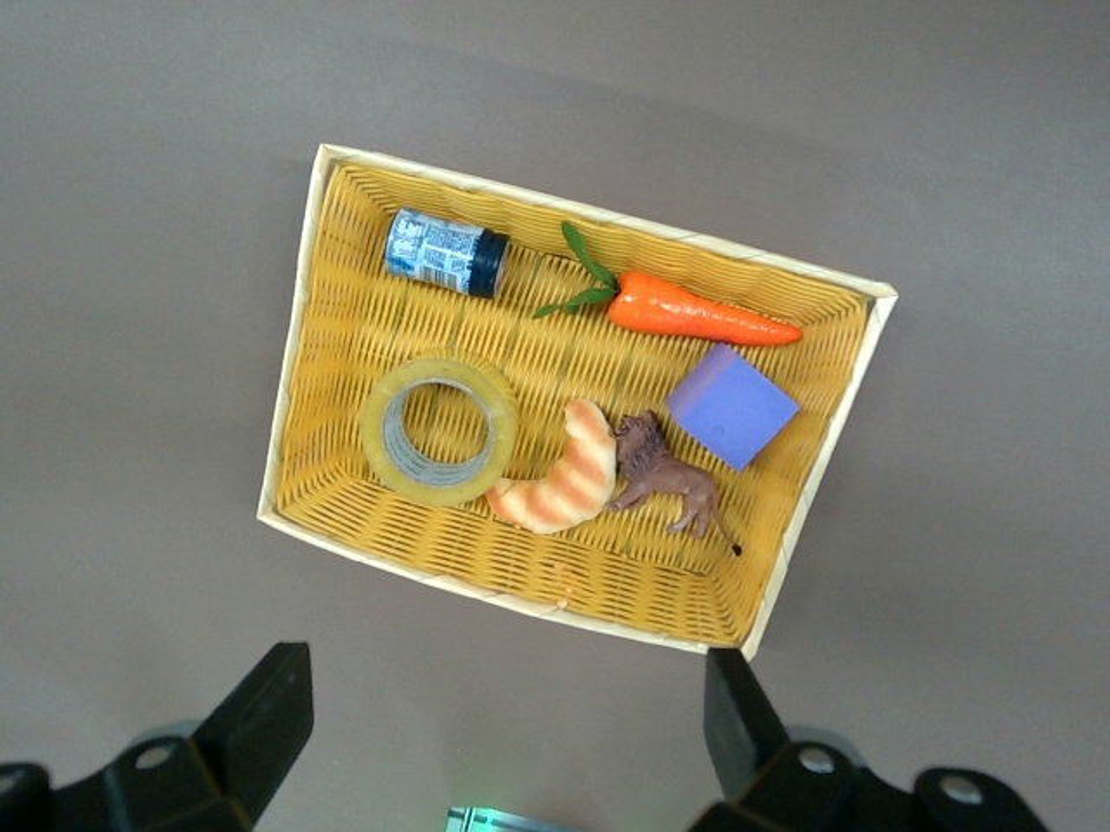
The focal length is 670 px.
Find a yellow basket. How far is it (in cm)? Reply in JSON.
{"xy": [618, 576], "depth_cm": 53.1}
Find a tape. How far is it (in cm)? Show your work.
Location: (425, 481)
Edges: (408, 363), (475, 496)
Apparent size = sqrt((475 - 408)^2 + (496 - 363)^2) = 149 px
Physical size: about 11.0 cm
Depth = focal length * physical size / apparent size = 670 * 11.0 / 149 = 49.5 cm
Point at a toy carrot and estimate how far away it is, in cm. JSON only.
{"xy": [646, 304], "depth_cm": 47.1}
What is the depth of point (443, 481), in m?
0.513
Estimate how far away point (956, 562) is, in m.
0.537
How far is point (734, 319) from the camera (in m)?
0.479
